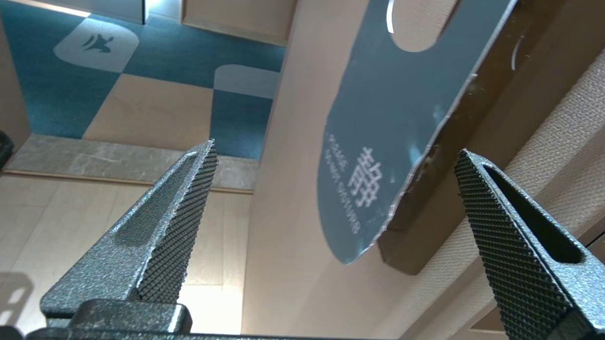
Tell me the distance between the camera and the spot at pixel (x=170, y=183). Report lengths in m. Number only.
0.10
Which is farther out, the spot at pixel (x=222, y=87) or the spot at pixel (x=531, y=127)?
spot at pixel (x=222, y=87)
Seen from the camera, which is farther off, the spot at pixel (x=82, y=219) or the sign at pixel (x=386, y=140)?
spot at pixel (x=82, y=219)
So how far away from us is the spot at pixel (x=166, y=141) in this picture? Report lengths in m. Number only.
1.58
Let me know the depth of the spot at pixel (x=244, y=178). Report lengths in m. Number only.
1.48
